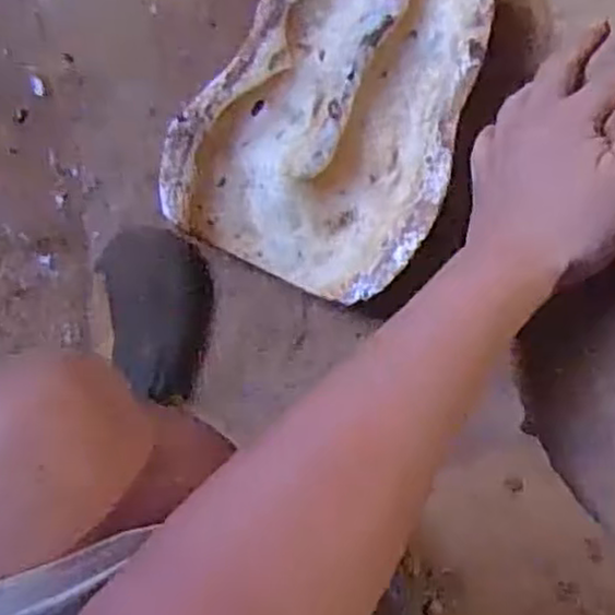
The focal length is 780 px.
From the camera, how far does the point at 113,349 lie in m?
0.699

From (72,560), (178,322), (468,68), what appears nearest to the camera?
(72,560)

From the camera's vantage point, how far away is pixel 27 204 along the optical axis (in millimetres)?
728

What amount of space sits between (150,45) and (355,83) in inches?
8.01

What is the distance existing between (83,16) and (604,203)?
555 mm

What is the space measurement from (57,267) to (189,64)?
0.229 metres

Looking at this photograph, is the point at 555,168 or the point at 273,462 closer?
the point at 273,462

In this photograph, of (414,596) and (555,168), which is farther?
(414,596)

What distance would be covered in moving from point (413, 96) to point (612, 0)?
0.690 ft

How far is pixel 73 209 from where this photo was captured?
72.6cm

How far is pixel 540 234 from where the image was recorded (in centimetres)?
37.4

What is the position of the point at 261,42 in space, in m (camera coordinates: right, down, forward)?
(-0.041, -0.235, 0.680)

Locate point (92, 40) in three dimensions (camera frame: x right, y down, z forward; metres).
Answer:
(-0.205, -0.254, 0.732)

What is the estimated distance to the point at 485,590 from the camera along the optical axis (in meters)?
0.702

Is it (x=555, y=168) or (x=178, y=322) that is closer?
(x=555, y=168)

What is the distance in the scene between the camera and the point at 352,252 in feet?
2.222

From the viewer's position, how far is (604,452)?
1.432ft

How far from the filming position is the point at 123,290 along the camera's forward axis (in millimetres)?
698

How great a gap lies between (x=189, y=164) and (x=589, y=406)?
0.394 meters

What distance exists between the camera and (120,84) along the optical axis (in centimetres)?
72.6

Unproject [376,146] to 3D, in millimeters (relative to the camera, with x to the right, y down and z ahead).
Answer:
(62, -146, 700)

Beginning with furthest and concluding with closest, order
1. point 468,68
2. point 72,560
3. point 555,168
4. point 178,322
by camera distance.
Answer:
point 178,322
point 468,68
point 555,168
point 72,560

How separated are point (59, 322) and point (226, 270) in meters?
0.165
